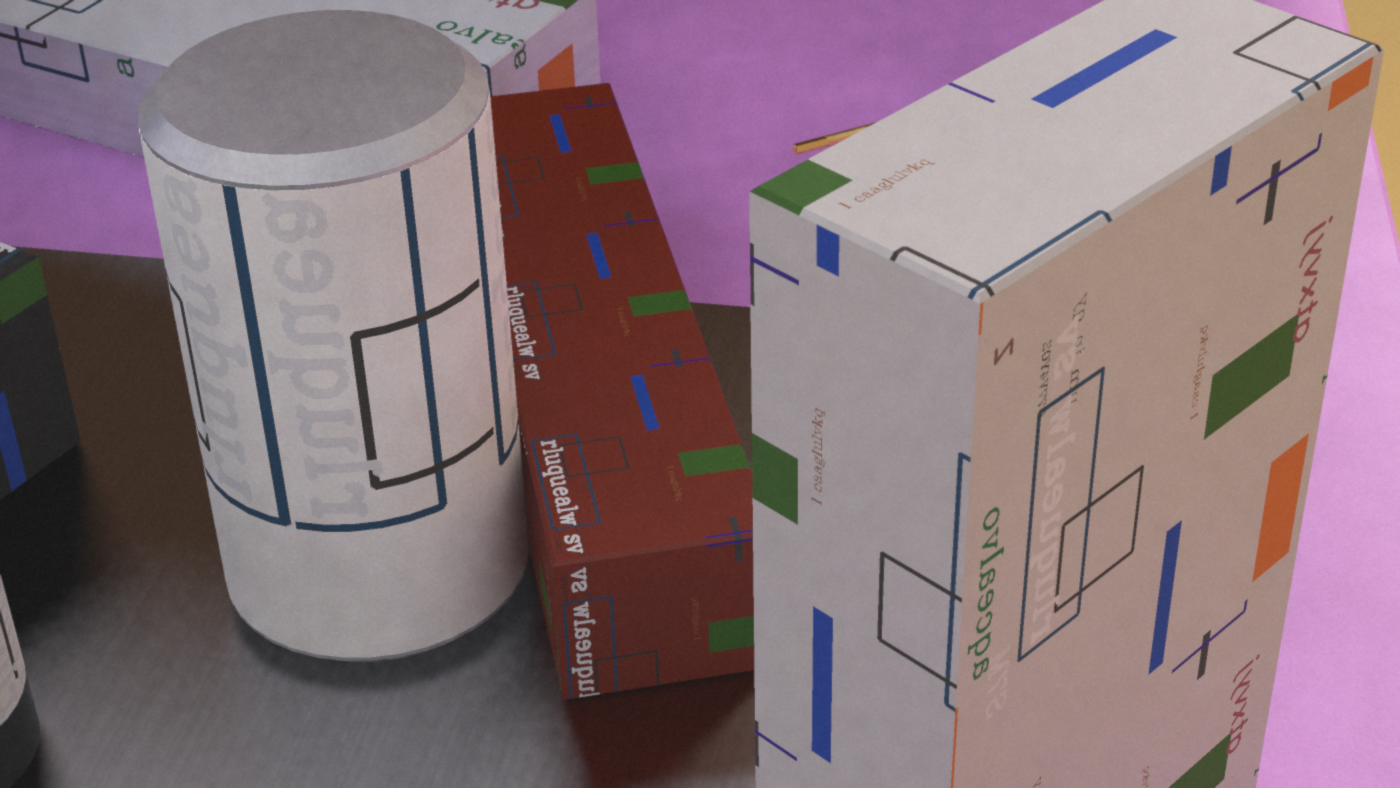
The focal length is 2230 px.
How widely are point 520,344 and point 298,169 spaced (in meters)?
0.109

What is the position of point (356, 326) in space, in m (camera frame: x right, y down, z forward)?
(-0.064, -0.013, 0.415)

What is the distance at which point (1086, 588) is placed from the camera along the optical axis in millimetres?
312

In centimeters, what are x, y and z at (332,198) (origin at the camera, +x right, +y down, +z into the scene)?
(-6.6, -3.5, 39.9)

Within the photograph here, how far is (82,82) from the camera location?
0.641 meters

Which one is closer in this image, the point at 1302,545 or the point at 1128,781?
the point at 1128,781

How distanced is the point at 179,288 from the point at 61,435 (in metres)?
0.117

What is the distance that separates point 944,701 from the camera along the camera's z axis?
0.983ft

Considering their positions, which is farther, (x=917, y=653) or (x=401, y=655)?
(x=401, y=655)

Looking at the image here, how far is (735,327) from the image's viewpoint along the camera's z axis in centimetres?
56.7

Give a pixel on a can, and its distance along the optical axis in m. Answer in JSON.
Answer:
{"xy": [344, 326], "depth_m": 0.415}

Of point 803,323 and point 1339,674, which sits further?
point 1339,674

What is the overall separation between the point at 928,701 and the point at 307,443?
170 millimetres

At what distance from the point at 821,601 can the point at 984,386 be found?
0.054 m

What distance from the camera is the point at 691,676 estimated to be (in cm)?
46.0

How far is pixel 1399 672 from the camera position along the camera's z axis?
1.508 feet

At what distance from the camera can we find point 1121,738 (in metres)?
0.343

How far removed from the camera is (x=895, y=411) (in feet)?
0.921
